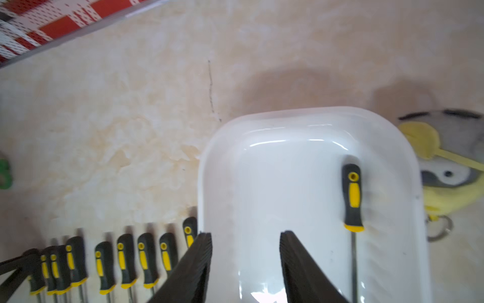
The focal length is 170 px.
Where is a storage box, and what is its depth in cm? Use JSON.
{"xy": [287, 184], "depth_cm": 19.0}
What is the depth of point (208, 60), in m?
0.226
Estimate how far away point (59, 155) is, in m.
0.274
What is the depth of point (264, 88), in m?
0.207
